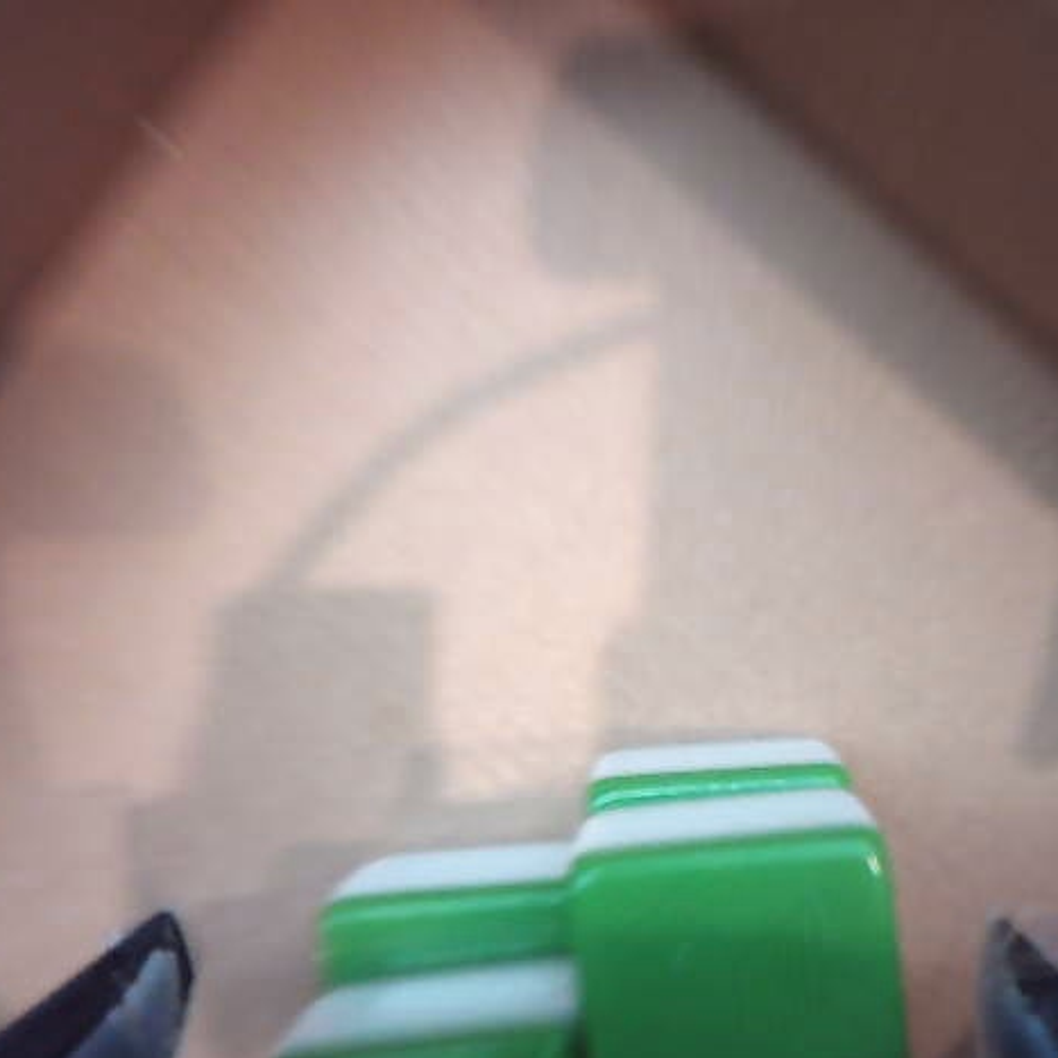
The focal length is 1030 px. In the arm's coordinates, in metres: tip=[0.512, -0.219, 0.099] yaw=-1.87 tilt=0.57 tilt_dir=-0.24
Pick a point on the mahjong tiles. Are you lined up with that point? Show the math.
Mahjong tiles: pixel (685, 929)
Going straight down, the gripper lands at: (579, 954)
Gap right in the image ≈ 0.010 m
Gap up in the image ≈ 0.002 m
Image right, in the arm's axes = (cos(yaw), sin(yaw)) = (cos(-1.87), sin(-1.87)) = (-0.295, -0.956)
Image up, in the arm's axes = (-sin(yaw), cos(yaw)) = (0.956, -0.295)
Move = gap right · image right + gap up · image up = 0.010 · (-0.295, -0.956) + 0.002 · (0.956, -0.295) = (-0.001, -0.010) m
New position = tip + move = (0.512, -0.219) + (-0.001, -0.010) = (0.511, -0.229) m
Length of the move = √((-0.001)² + (-0.010)²) = 0.010 m
Lined up (within 0.02 m)? 0.010 < 0.02, so yes
